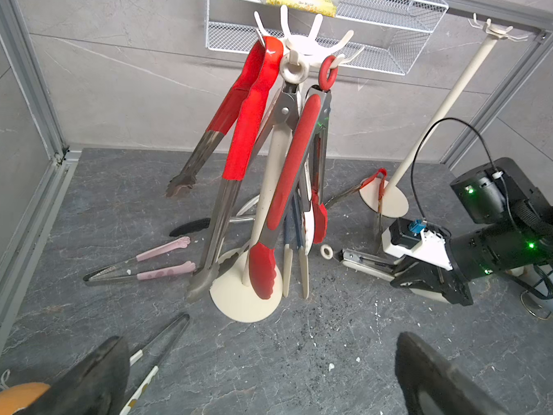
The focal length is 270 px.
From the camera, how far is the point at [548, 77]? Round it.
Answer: The camera is 74 cm from the point at [548, 77].
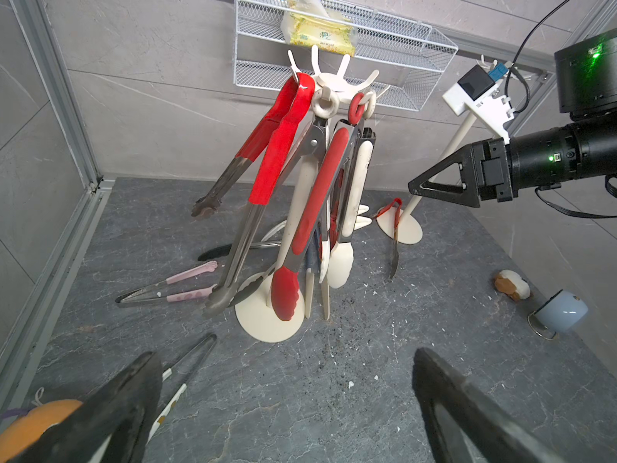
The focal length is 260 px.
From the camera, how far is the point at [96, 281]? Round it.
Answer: The camera is 45 cm from the point at [96, 281].
